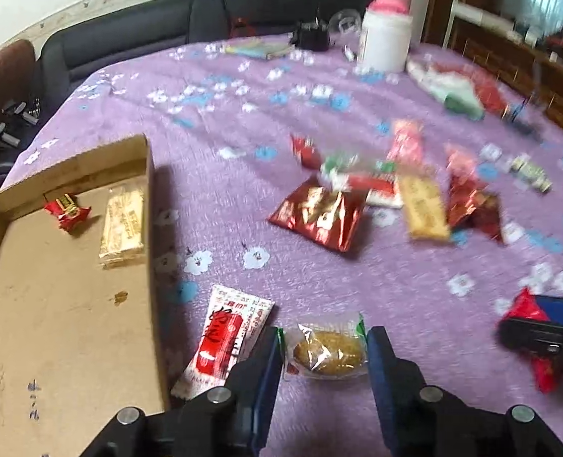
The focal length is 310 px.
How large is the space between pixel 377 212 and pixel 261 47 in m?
0.470

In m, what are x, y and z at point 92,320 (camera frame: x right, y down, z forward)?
(-0.130, 0.058, 0.175)

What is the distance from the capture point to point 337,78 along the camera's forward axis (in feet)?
1.390

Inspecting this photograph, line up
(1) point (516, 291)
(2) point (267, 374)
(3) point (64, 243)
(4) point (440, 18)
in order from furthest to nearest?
1. (4) point (440, 18)
2. (3) point (64, 243)
3. (1) point (516, 291)
4. (2) point (267, 374)

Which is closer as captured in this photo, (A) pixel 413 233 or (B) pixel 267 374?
(B) pixel 267 374

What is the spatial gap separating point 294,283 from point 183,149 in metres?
0.190

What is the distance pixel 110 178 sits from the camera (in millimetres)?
269

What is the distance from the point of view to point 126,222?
221 mm

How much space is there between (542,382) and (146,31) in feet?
5.422

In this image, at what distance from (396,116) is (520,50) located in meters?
1.021

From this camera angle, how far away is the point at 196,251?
21.6 cm

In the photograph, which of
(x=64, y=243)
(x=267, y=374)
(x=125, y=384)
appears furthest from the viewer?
(x=64, y=243)

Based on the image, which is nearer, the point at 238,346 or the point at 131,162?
the point at 238,346

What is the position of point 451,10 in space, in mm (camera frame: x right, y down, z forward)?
(746, -1068, 1033)

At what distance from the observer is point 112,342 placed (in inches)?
6.52

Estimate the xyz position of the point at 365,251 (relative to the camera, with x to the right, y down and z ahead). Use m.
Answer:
(0.059, 0.016, 0.214)

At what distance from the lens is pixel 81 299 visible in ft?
0.607

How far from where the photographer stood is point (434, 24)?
4.213 ft

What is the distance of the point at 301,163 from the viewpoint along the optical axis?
0.909ft

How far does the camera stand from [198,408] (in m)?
0.066

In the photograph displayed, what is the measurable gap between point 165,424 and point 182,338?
0.112 metres

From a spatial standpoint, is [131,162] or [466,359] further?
[131,162]

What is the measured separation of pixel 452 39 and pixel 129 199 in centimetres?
162.6
